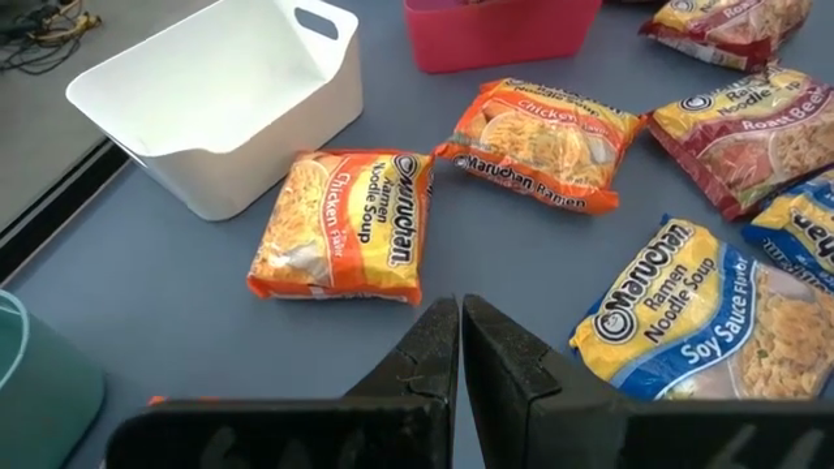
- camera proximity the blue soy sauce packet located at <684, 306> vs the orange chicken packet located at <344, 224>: the blue soy sauce packet
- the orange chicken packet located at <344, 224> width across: 10.6 centimetres
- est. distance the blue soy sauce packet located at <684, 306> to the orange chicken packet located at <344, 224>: 20.5 centimetres
